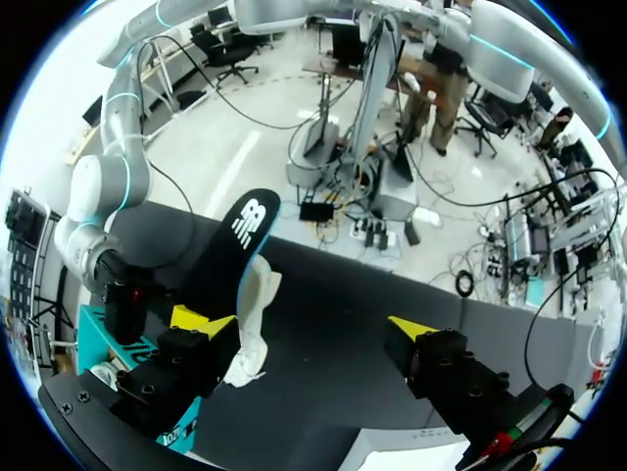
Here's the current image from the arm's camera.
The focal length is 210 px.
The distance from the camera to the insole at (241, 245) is 21cm.
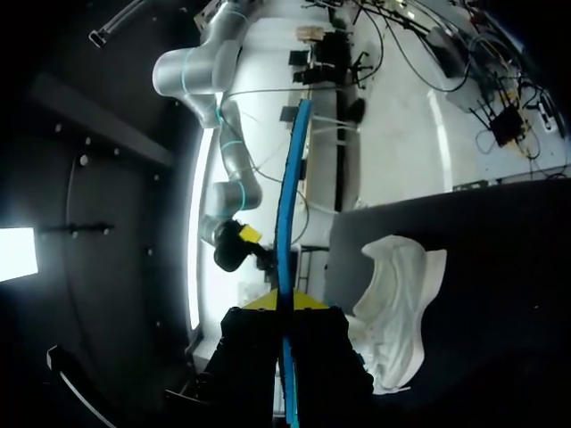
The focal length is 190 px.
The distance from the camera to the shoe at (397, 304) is 19cm.
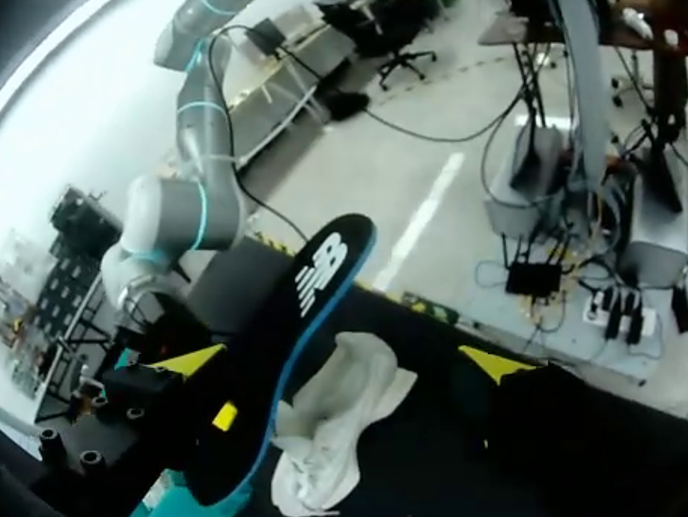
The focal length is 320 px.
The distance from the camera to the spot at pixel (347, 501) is 34cm.
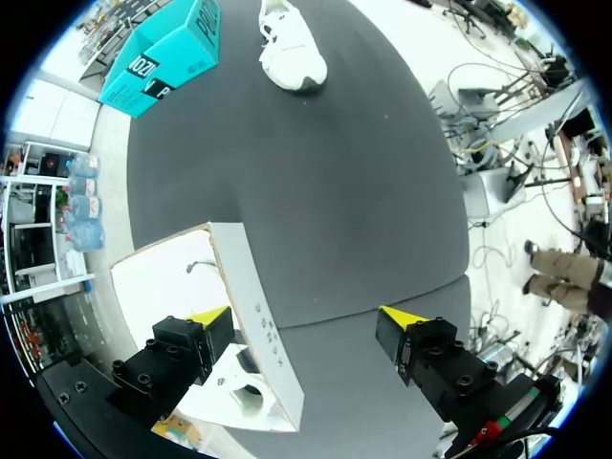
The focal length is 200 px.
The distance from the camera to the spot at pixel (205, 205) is 32cm.
